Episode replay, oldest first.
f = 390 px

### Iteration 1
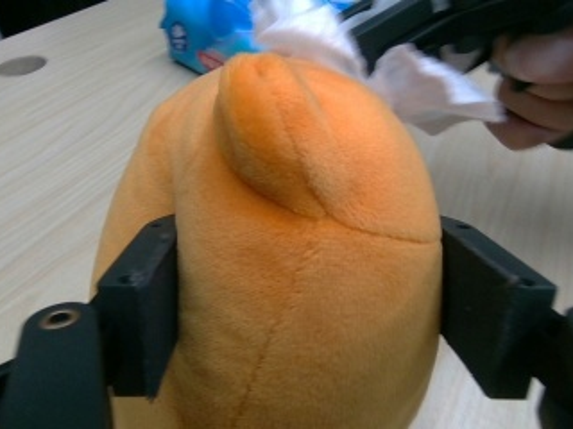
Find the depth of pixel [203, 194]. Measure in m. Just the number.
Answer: 0.079
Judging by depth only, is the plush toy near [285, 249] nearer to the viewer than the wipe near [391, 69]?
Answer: yes
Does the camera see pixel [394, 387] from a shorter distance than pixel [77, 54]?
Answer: yes

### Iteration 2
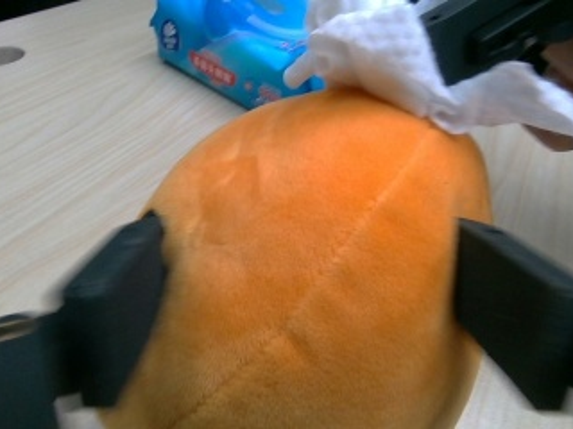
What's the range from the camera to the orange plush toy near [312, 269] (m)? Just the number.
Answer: 0.074
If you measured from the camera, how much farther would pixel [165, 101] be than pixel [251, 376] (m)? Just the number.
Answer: 0.250
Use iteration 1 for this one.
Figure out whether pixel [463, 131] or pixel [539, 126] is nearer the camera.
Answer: pixel [539, 126]
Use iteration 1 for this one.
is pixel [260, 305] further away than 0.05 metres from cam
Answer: yes
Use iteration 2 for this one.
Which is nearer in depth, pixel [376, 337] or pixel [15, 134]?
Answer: pixel [376, 337]
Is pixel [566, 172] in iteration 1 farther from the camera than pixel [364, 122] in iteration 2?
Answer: yes
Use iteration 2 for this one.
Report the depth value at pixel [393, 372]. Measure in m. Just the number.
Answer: 0.076
